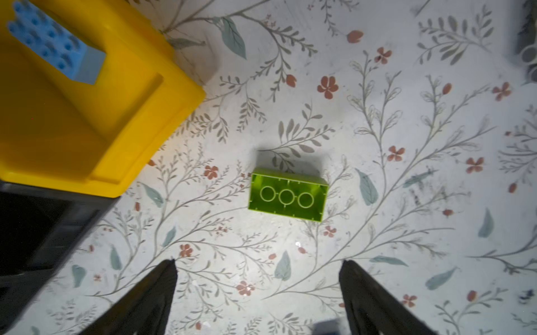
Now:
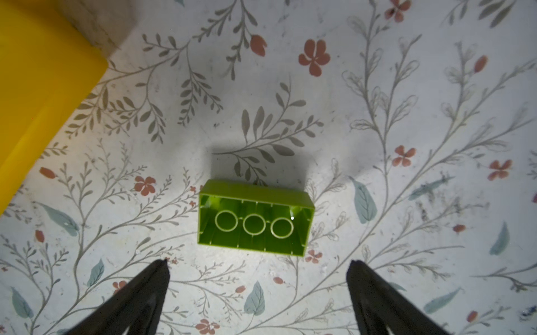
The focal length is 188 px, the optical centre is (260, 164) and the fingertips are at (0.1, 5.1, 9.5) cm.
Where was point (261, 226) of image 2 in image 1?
[291, 198]
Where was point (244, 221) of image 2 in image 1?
[279, 194]
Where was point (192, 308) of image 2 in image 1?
[235, 270]
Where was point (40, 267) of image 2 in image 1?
[133, 230]
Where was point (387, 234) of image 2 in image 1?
[388, 215]
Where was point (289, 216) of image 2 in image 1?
[311, 192]
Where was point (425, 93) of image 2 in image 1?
[408, 109]
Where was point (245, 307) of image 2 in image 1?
[275, 273]
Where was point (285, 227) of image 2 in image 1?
[307, 199]
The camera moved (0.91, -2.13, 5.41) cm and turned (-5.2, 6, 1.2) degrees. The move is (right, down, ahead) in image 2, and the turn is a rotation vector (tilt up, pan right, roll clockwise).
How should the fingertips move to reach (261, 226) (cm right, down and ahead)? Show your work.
Same point in image 1: (291, 198)
Lens distortion: small
With the camera's turn undone = (291, 198) rotated by (5.2, -6, -1.2) degrees = (271, 180)
Shift in y = 180 - 226 = -46 px
Pixels from centre = 180 - 164 = 16 px
Depth = (focal length * move down - pixels from centre * move ahead) / shift = (188 * (-2.13) - 16 * 5.41) / (-46) = (-400.44 - 86.56) / (-46) = -487 / (-46) = 10.6 cm
Right of the camera: about 0.0 cm
Down from the camera: about 3.3 cm
From the fingertips = (right, down, depth) - fingertips = (0.0, 3.3, 10.6) - (0.1, 5.1, 9.5) = (-0.1, -1.8, 1.1) cm
Would closing now pinch that exact spot? no
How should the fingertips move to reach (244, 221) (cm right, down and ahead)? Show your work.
Same point in image 1: (279, 194)
Lens distortion: small
With the camera's turn undone = (279, 194) rotated by (5.2, -6, -1.2) degrees = (260, 176)
Shift in y = 176 - 221 = -45 px
Pixels from centre = 176 - 164 = 12 px
Depth = (focal length * move down - pixels from centre * move ahead) / shift = (188 * (-2.13) - 12 * 5.41) / (-45) = (-400.44 - 64.92) / (-45) = -465.36 / (-45) = 10.3 cm
Right of the camera: about -0.9 cm
Down from the camera: about 2.9 cm
From the fingertips = (right, down, depth) - fingertips = (-0.9, 2.9, 10.3) - (0.1, 5.1, 9.5) = (-1.0, -2.2, 0.8) cm
Would closing now pinch that exact spot? no
